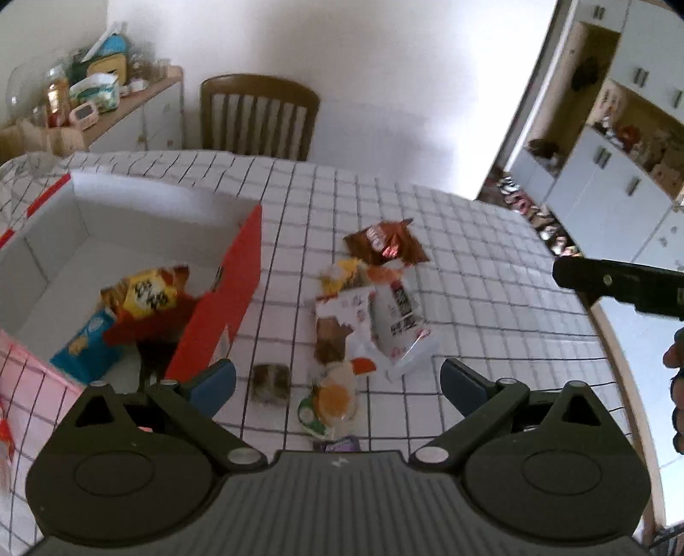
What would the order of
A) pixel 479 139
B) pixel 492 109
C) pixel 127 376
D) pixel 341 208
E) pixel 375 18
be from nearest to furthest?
1. pixel 127 376
2. pixel 341 208
3. pixel 375 18
4. pixel 492 109
5. pixel 479 139

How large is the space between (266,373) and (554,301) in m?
0.462

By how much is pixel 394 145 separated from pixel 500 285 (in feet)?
2.896

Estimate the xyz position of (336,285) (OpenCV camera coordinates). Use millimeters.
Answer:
(-3, 0, 341)

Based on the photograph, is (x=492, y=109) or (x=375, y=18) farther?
(x=492, y=109)

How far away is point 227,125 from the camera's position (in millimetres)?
1009

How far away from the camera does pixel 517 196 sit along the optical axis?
7.715 feet

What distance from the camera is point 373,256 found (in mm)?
369

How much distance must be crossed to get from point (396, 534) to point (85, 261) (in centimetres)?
43.6

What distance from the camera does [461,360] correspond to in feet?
1.103

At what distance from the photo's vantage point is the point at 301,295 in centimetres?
35.4

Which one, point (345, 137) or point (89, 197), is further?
point (345, 137)

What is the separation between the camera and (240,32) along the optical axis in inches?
30.62

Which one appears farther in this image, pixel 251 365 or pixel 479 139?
pixel 479 139

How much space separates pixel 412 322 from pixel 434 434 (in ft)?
0.370

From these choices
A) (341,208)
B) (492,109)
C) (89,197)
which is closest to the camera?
(89,197)

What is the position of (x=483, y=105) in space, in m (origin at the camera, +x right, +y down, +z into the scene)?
(0.548, -0.682, 0.986)

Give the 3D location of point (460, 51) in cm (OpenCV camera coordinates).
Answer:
(42.1, -81.1, 83.4)

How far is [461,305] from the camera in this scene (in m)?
0.394

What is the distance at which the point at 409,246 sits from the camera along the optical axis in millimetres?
363

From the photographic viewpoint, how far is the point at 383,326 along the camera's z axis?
32.4cm

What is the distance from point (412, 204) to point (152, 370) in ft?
1.522

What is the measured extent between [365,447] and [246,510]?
0.241 meters
